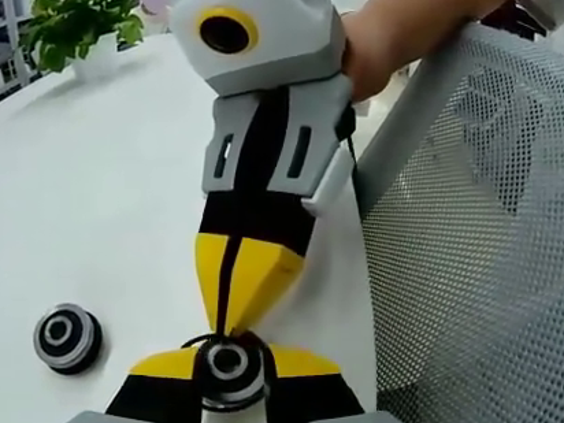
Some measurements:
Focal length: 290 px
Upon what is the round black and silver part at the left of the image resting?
It is resting on a white tabletop.
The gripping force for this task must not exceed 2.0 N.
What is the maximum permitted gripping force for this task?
2.0 N
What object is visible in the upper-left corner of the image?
It is a leafy green plant.
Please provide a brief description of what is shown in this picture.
Yellow, black and white grippers are working around a round black and silver part on a white table, with a similar part to the left, a green plant behind and a gray mesh surface to the right.
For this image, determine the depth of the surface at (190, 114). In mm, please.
381 mm
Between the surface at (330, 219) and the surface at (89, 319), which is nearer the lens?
the surface at (89, 319)
